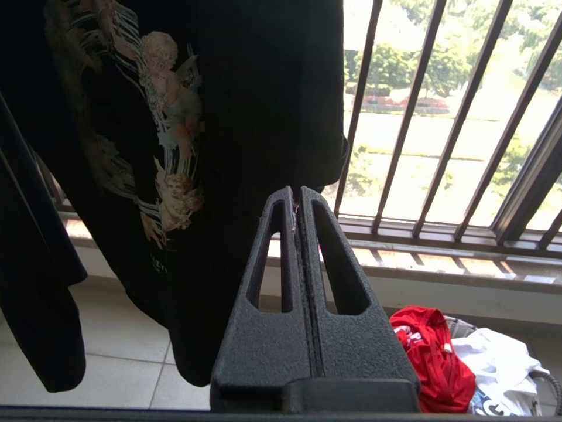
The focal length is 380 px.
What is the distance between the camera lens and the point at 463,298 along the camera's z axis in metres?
1.204

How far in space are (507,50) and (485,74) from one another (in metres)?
0.059

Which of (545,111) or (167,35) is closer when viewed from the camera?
(167,35)

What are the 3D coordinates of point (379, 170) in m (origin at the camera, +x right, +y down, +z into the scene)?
(0.270, -0.112, 1.075)

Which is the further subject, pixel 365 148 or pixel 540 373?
pixel 365 148

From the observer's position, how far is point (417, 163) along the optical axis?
1.052 m

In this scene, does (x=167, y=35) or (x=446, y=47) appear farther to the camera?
(x=446, y=47)

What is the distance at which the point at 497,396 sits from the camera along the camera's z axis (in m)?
0.793

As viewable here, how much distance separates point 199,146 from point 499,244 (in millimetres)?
1109

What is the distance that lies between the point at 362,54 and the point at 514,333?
3.490 feet

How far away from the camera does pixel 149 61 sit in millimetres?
305

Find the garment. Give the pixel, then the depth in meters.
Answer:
[431, 357], 0.767 meters

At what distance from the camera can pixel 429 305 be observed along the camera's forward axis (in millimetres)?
1241

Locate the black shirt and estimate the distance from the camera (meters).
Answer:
[237,88], 0.285 meters

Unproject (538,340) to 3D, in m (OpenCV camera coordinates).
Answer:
(0.846, 0.426, 1.286)

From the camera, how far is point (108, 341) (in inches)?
46.53

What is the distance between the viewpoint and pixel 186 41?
295 millimetres

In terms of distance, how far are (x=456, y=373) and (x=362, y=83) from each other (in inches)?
25.55

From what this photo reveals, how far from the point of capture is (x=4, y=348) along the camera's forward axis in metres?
1.144
